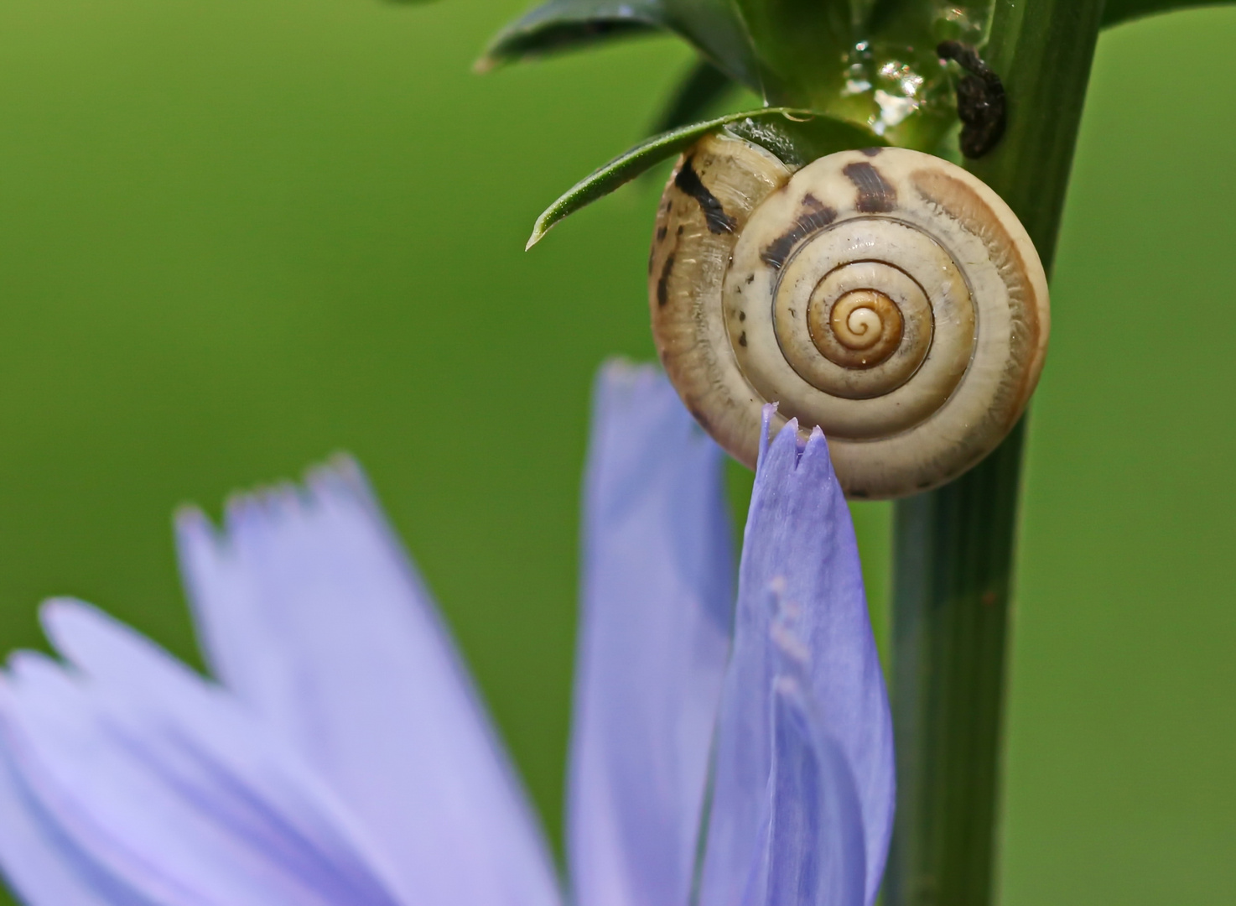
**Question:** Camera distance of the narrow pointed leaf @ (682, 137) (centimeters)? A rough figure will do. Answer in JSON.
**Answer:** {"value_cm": 6}

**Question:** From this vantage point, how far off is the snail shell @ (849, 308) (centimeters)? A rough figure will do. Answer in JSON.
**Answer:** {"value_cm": 7}

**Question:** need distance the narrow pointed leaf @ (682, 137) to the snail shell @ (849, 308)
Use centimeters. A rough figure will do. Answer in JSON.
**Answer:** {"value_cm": 1}

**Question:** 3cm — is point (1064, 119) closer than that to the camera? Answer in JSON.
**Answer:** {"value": false}

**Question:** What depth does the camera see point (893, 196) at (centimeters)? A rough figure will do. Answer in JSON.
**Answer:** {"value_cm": 7}

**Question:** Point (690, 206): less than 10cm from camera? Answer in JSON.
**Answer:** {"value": true}

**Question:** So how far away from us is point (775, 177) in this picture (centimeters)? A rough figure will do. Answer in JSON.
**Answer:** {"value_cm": 7}

